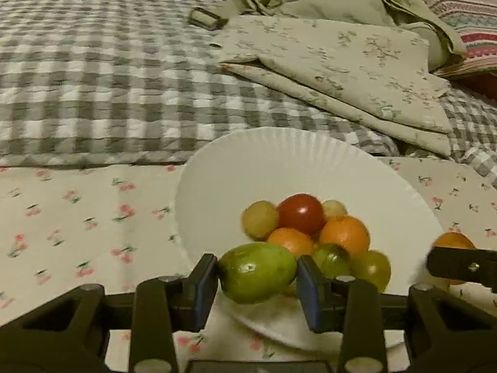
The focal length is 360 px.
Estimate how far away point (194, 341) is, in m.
0.198
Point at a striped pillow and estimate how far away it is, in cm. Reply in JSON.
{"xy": [473, 3], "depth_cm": 51.4}
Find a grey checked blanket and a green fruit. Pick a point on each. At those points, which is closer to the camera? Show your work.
Grey checked blanket: pixel (46, 80), depth ≈ 27.7 cm
Green fruit: pixel (257, 273), depth ≈ 14.4 cm
Compare the depths: 14.4 < 27.7
Closer: green fruit
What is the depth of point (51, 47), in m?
0.305
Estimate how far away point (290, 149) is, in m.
0.322
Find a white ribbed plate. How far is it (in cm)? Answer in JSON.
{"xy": [301, 164], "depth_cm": 31.9}
